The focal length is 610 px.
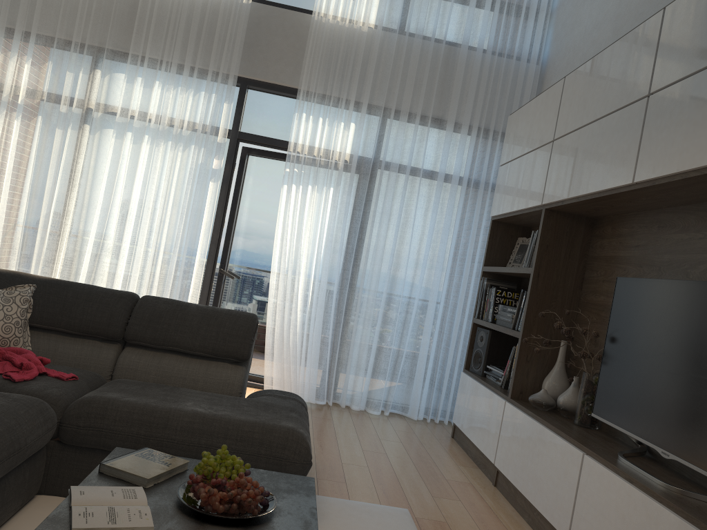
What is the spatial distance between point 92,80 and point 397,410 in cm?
358

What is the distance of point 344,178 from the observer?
4.96 m

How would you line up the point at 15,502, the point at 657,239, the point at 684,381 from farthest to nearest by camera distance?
the point at 657,239 > the point at 684,381 > the point at 15,502

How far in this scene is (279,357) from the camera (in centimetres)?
453

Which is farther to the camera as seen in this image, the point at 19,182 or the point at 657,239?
the point at 19,182

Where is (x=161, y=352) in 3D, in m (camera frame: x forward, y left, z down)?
(3.16, 0.99, 0.45)

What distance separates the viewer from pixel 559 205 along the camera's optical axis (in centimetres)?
345

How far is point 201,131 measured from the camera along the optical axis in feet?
15.6

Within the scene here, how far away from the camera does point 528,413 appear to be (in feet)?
10.9

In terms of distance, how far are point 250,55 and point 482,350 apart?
117 inches

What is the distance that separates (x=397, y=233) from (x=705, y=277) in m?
2.63

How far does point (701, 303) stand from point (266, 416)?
5.92ft

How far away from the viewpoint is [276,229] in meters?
4.77

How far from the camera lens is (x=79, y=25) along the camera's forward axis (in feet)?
15.3

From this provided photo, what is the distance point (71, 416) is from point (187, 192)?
264cm

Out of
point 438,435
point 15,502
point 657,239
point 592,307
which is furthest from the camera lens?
point 438,435

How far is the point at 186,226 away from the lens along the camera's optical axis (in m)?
4.86

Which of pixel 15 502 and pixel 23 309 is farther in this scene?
pixel 23 309

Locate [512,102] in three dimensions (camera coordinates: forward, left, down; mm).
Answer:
(5071, -1318, -1347)

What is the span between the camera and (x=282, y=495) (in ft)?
6.46

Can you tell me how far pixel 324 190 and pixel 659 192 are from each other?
9.15 ft

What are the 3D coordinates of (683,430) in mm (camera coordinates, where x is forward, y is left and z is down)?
(2324, -1254, 630)

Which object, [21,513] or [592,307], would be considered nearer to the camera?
[21,513]
